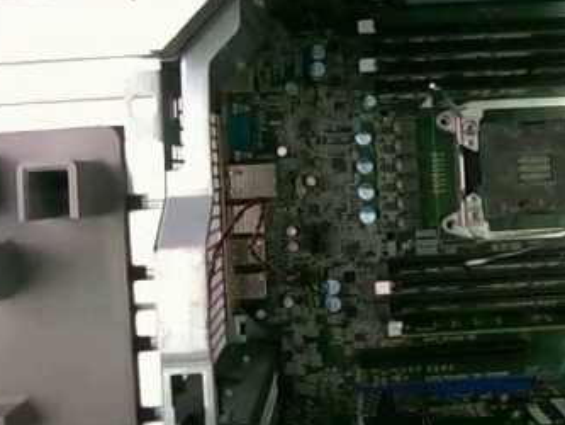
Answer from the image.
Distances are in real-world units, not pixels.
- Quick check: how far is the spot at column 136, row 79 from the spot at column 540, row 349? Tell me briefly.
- Just about 0.256 m.
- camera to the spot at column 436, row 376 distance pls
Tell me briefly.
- 0.362 m or so.
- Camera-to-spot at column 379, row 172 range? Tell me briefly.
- About 0.357 m.
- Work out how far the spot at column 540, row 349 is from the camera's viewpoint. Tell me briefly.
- 0.357 m, roughly.
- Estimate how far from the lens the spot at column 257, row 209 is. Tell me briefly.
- I'd estimate 0.336 m.
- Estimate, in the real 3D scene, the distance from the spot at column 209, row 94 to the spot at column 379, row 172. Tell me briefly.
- Around 0.150 m.
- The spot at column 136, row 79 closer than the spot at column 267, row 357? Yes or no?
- yes
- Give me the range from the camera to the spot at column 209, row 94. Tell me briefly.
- Looks like 0.230 m.
